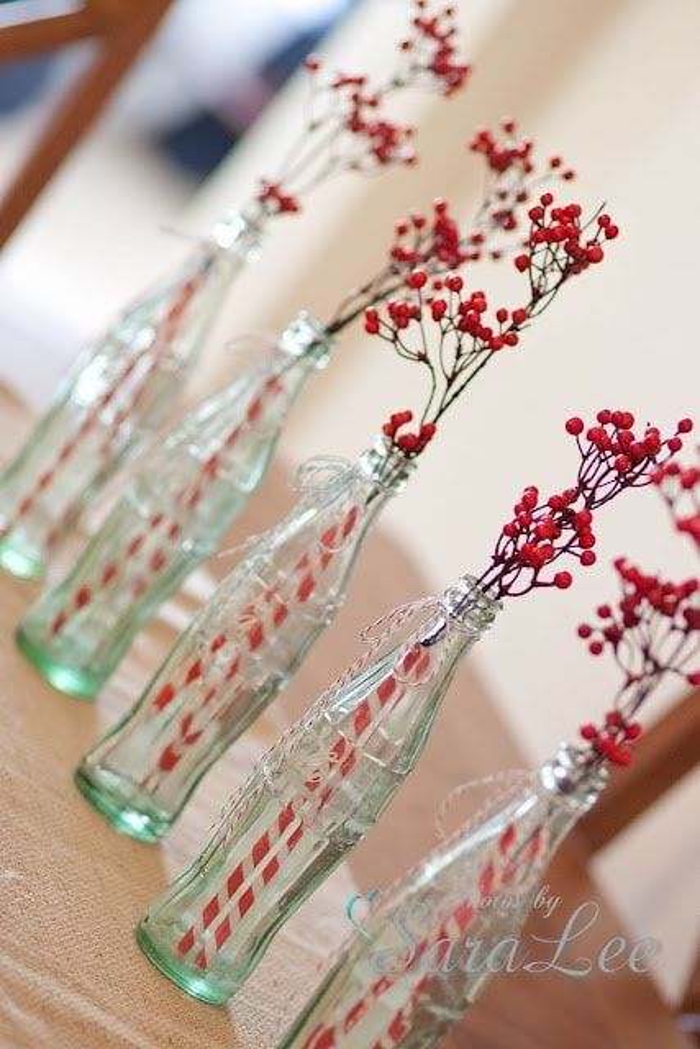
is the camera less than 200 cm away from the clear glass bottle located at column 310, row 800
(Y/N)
Y
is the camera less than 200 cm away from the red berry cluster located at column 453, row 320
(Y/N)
Y
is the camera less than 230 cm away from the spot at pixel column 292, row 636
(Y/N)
Y
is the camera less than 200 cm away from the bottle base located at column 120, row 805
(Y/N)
Y
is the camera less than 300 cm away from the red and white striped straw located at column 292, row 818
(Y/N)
Y
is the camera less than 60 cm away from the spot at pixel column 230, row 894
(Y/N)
N
